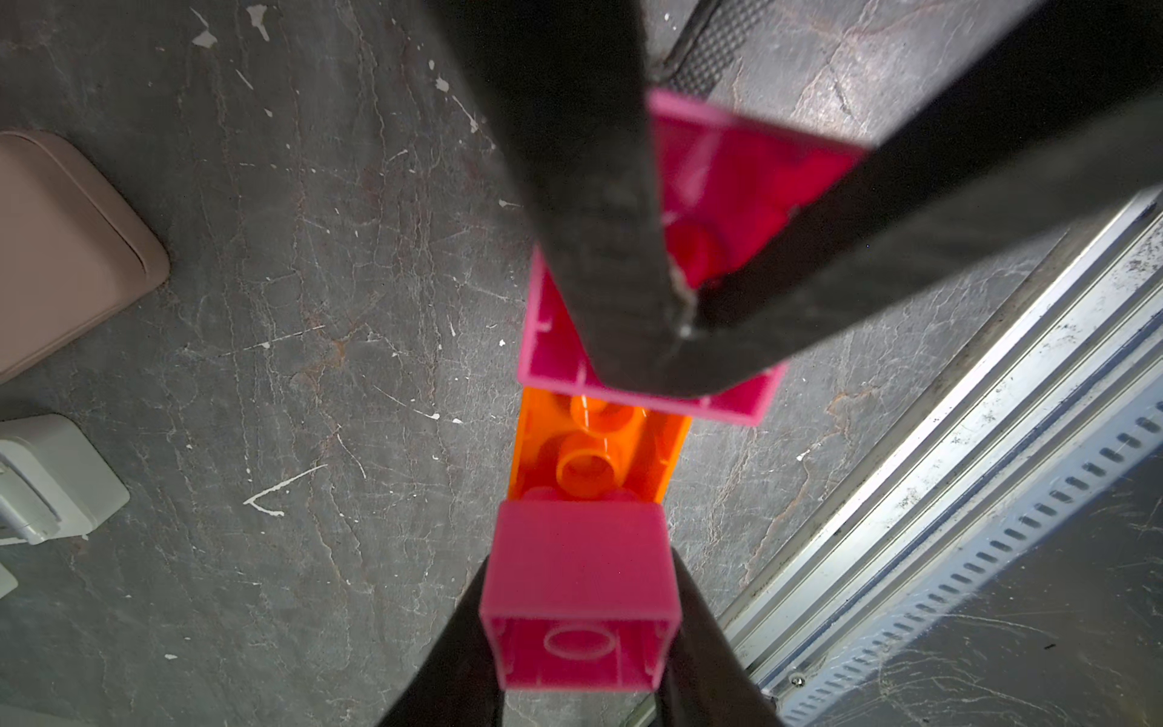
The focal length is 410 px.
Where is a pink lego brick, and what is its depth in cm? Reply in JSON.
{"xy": [579, 599], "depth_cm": 6.3}
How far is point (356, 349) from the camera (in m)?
0.214
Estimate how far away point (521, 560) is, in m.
0.067
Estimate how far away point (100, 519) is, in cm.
24.2
